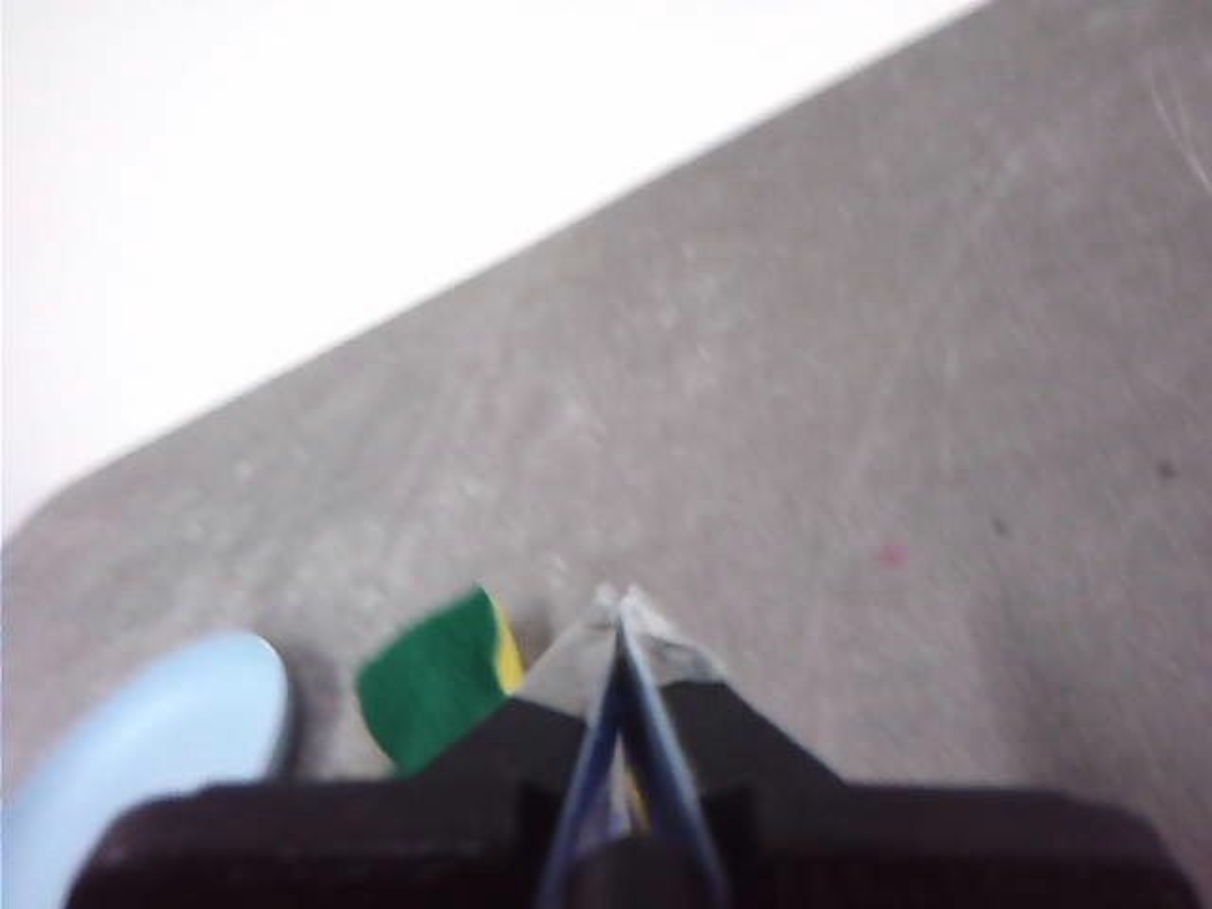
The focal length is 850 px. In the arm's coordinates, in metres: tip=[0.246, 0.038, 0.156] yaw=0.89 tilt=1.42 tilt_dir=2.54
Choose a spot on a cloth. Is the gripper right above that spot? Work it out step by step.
Cloth: at (440, 701)
Where the gripper would land: below the picture
Gap right in the picture ≈ -0.129 m
Gap up in the picture ≈ 0.126 m
Picture right, in the arm's axes = (cos(yaw), sin(yaw)) = (cos(0.89), sin(0.89)) = (0.629, 0.777)
Picture up, in the arm's axes = (-sin(yaw), cos(yaw)) = (-0.777, 0.629)
Move = gap right × picture right + gap up × picture up = -0.129 × (0.629, 0.777) + 0.126 × (-0.777, 0.629) = (-0.179, -0.021) m
New position = tip + move = (0.246, 0.038) + (-0.179, -0.021) = (0.067, 0.017) m
Distance to move = √((-0.179)² + (-0.021)²) = 0.180 m
Lined up (within 0.02 m)? 0.180 ≥ 0.02, so no
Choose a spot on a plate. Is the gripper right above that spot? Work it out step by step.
Plate: at (152, 741)
Where the gripper would land: below the picture
Gap right in the picture ≈ -0.347 m
Gap up in the picture ≈ 0.213 m
Picture right, in the arm's axes = (cos(yaw), sin(yaw)) = (cos(0.89), sin(0.89)) = (0.629, 0.777)
Picture up, in the arm's axes = (-sin(yaw), cos(yaw)) = (-0.777, 0.629)
Move = gap right × picture right + gap up × picture up = -0.347 × (0.629, 0.777) + 0.213 × (-0.777, 0.629) = (-0.384, -0.136) m
New position = tip + move = (0.246, 0.038) + (-0.384, -0.136) = (-0.138, -0.098) m
Distance to move = √((-0.384)² + (-0.136)²) = 0.407 m
Lined up (within 0.02 m)? 0.407 ≥ 0.02, so no
